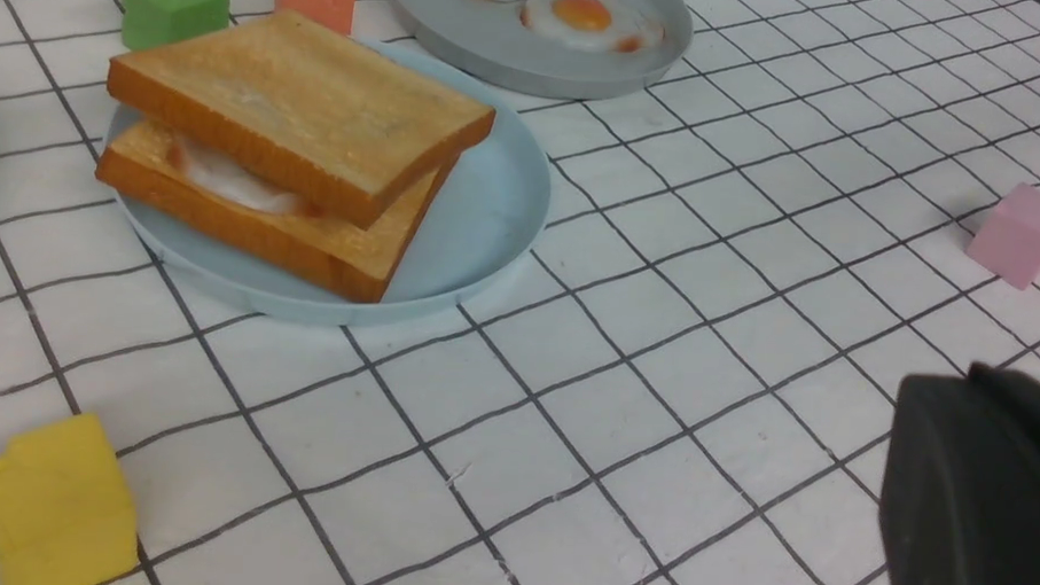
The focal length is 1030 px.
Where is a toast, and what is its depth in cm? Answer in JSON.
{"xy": [343, 257], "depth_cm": 40.5}
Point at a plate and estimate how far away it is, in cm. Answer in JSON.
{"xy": [470, 31], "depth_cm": 61.1}
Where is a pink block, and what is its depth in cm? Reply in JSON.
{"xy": [1016, 243], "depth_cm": 55.2}
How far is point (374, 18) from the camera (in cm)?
60.2
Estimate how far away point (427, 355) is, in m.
0.426
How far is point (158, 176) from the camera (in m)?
0.406
